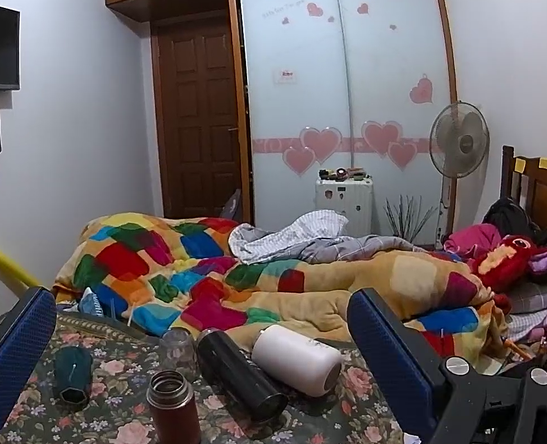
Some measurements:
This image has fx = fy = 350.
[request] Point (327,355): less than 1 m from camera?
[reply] Yep
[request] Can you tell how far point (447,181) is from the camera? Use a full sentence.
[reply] Point (447,181) lies at roughly 1.99 m from the camera.
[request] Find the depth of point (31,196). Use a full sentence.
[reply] The z-distance from the camera to point (31,196) is 1.56 m.
